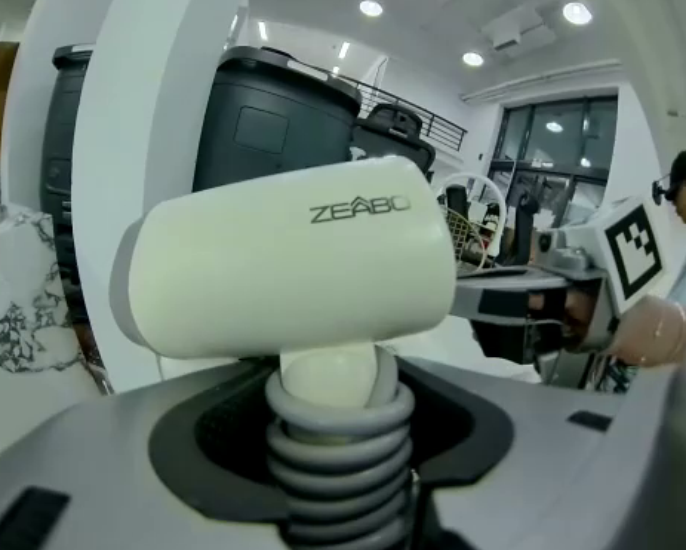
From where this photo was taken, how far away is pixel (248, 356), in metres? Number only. 0.095
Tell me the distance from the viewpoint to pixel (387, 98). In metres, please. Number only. 4.687
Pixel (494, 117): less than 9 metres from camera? Yep.
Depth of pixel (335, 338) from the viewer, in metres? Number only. 0.088
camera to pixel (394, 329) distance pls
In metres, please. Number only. 0.091
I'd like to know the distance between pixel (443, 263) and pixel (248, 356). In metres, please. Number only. 0.091
